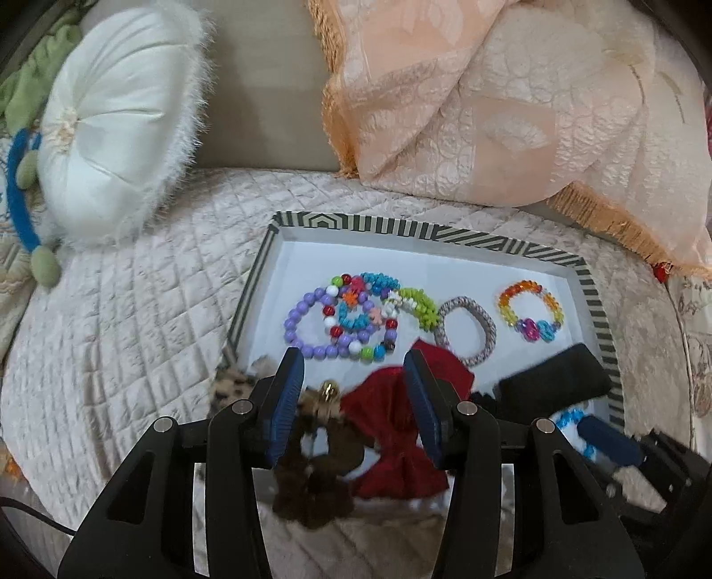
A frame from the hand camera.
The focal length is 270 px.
(1) Which is further into the scene, the point at (397, 327) or the point at (241, 152)?
Solution: The point at (241, 152), by depth.
(2) Along the viewing direction, how far away is the point at (360, 251)? Roughly is fine.
Solution: The point at (360, 251) sits about 10 inches away.
(3) depth of the point at (548, 148)
Roughly is fine.
Solution: Around 9 inches.
(4) How much is the distance from the point at (176, 102) to the point at (430, 140)? Roughly is fine.
Solution: 12 inches or so.
(5) Need the farther of the point at (176, 102) and the point at (523, 444) from the camera.
Solution: The point at (176, 102) is farther.
(6) I need the actual distance from the point at (241, 152) to the point at (523, 444), not the on-screen one. Roughly is fine.
Solution: 18 inches or so.
